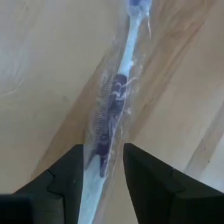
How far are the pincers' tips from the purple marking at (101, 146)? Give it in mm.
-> 14 millimeters
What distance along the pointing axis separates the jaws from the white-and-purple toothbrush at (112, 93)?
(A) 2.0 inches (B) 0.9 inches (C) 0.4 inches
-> (B) 0.9 inches
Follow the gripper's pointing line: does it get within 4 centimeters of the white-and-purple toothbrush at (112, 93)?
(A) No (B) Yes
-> (B) Yes
